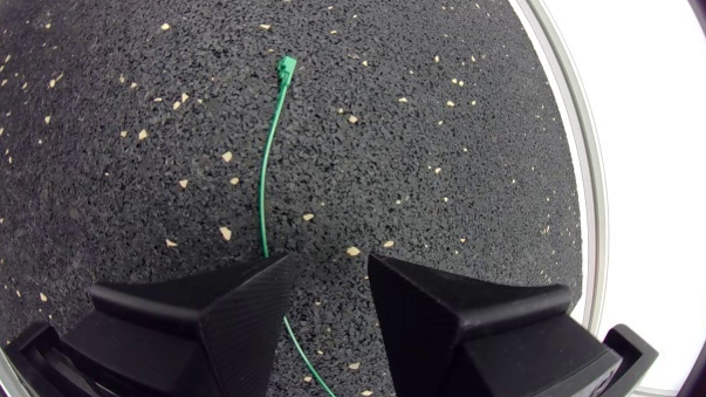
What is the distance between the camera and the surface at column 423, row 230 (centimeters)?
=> 14.4
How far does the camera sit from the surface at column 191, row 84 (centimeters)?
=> 9.7
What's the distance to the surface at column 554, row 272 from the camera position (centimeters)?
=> 22.0
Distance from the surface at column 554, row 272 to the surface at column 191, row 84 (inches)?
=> 13.5
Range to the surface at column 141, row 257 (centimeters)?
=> 8.7
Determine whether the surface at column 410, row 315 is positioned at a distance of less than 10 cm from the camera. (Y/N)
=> Y
